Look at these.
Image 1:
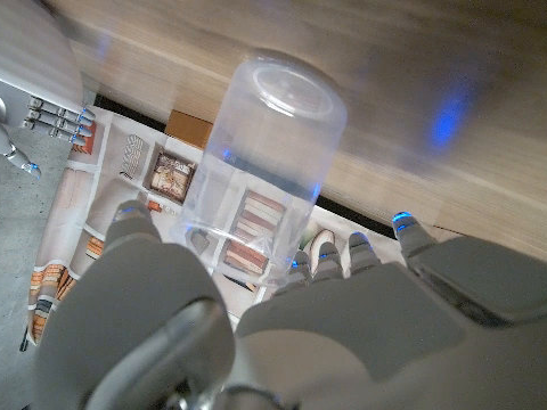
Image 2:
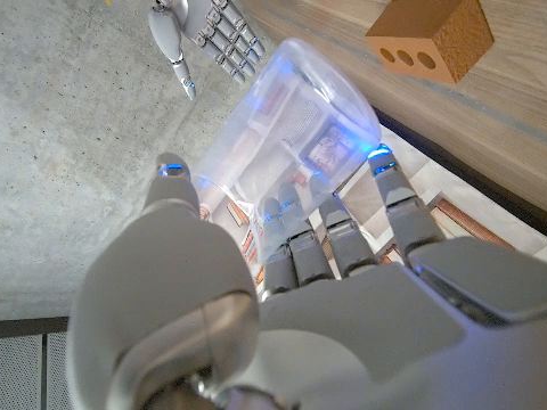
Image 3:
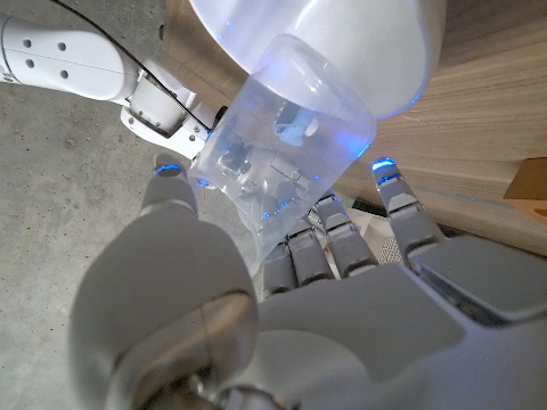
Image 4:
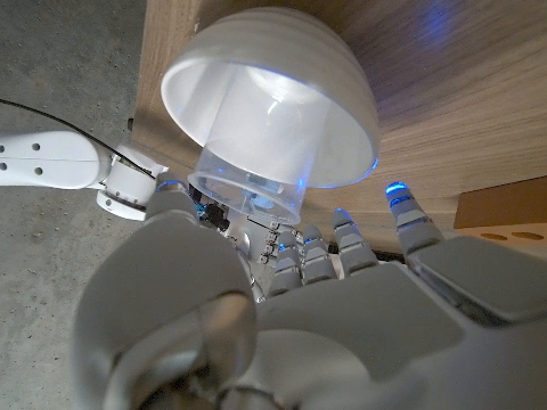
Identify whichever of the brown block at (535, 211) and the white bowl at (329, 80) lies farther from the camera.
brown block

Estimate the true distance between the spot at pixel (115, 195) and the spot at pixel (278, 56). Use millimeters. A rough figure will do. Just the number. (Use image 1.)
883

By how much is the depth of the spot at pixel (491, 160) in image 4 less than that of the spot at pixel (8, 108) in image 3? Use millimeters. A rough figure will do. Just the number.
323

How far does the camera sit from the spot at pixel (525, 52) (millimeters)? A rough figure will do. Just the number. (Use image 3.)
167

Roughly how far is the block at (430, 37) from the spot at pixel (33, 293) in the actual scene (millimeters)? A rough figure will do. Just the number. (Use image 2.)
1532

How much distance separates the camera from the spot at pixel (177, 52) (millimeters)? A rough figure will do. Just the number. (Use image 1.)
172

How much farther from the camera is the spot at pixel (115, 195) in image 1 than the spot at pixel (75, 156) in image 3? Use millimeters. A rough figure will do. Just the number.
186

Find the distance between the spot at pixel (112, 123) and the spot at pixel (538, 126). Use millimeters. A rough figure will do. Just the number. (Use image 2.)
986

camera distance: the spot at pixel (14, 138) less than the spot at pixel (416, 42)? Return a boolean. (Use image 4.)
false

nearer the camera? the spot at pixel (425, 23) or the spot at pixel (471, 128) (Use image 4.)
spot at pixel (425, 23)

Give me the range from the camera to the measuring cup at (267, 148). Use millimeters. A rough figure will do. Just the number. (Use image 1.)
133

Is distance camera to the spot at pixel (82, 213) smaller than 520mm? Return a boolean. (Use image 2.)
false

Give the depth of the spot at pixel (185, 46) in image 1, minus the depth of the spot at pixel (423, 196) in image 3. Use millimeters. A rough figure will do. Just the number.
-357

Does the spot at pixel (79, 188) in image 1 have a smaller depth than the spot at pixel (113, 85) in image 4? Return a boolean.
false

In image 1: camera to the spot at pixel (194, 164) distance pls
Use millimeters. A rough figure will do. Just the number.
778

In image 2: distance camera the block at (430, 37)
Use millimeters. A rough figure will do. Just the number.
224

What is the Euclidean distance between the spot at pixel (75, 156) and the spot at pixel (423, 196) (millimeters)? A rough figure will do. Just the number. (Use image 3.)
825

